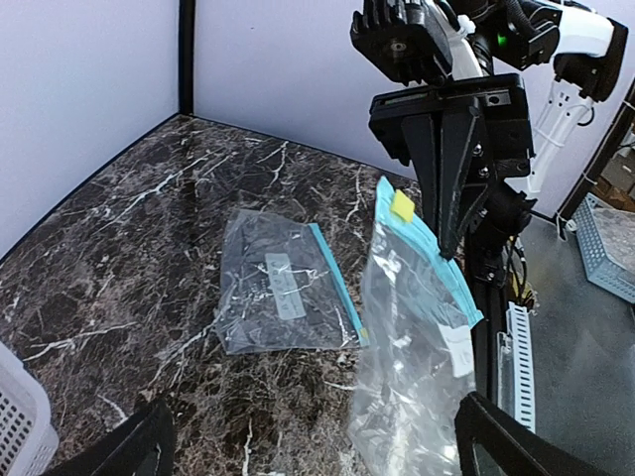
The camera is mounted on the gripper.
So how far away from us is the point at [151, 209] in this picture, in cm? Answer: Around 52.7 centimetres.
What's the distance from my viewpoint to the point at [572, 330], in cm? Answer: Around 47.5 centimetres.
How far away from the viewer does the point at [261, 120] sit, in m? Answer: Around 0.809 metres.
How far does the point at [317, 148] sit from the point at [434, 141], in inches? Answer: Around 26.0 inches.
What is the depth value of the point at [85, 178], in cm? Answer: Around 57.5 centimetres.
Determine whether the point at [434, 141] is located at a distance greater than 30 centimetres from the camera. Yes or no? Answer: No.
